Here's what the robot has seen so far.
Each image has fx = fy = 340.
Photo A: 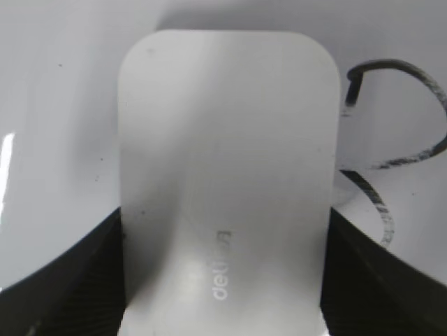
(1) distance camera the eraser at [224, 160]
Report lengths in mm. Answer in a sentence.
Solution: It's about 96 mm away.
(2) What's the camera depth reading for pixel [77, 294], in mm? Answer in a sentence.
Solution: Pixel [77, 294] sits about 74 mm away.
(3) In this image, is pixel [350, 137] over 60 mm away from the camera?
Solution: Yes.
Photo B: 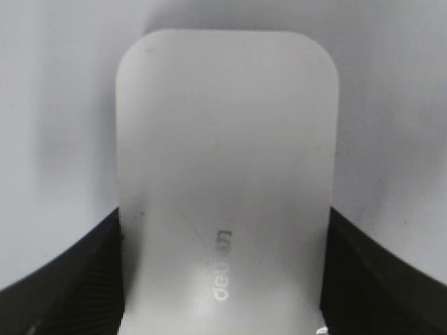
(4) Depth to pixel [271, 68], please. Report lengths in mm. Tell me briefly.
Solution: About 93 mm from the camera.
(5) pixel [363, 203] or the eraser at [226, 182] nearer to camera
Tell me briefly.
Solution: Closer: the eraser at [226, 182]
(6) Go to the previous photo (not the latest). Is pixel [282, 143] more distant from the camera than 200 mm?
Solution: No.
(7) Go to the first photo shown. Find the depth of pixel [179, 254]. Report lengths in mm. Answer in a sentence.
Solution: That's 101 mm.
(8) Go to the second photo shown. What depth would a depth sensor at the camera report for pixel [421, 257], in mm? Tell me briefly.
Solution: 146 mm or so.
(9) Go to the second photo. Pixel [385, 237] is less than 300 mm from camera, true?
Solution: Yes.
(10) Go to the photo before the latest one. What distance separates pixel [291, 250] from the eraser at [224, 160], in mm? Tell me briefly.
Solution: Looks like 33 mm.
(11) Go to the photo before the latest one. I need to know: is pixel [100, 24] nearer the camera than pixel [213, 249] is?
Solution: No.
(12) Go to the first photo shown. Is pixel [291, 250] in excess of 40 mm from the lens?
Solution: Yes.
